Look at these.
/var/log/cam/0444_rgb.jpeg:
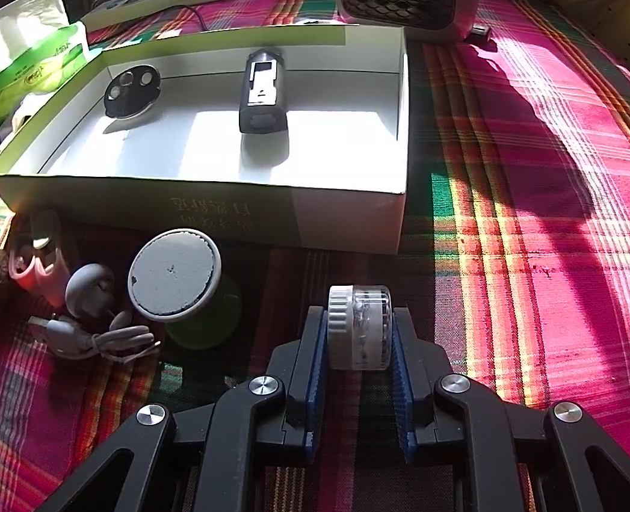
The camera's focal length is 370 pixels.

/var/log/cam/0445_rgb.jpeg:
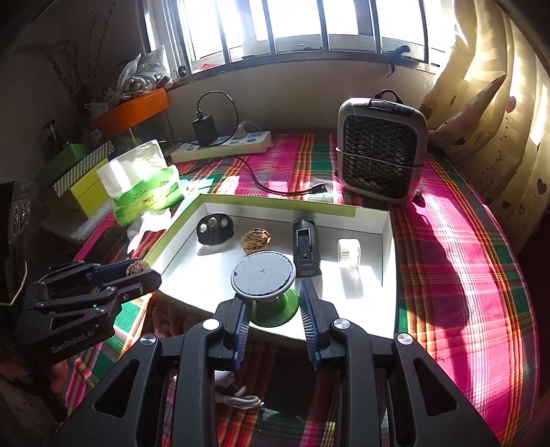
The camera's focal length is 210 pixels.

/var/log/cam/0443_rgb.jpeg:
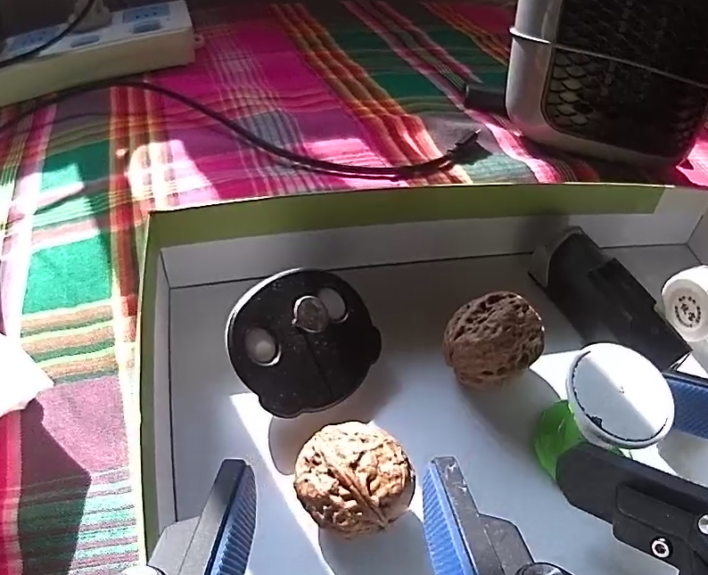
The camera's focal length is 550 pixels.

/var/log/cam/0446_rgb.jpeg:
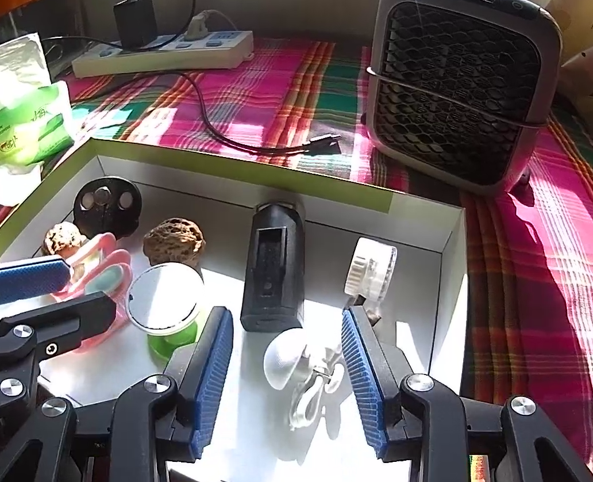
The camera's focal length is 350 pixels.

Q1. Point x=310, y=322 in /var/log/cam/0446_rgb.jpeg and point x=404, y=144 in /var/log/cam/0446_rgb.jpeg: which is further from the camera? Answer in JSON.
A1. {"value": "point x=404, y=144 in /var/log/cam/0446_rgb.jpeg"}

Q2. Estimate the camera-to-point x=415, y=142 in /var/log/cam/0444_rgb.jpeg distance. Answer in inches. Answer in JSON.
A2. {"value_in": 7.1}

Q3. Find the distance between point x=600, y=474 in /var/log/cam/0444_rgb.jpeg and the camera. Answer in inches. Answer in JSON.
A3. {"value_in": 1.9}

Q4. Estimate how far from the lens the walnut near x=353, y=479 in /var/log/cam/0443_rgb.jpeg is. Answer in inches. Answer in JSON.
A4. {"value_in": 4.7}

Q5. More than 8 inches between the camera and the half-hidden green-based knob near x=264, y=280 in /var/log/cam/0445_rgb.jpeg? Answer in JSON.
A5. {"value": false}

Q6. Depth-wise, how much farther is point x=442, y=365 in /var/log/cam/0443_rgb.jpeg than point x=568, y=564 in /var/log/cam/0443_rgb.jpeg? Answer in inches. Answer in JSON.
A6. {"value_in": 1.7}

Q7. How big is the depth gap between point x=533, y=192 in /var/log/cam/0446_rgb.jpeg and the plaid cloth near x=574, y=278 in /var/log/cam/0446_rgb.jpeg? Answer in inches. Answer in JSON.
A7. {"value_in": 2.1}

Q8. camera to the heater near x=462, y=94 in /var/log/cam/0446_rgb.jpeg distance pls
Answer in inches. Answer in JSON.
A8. {"value_in": 6.9}

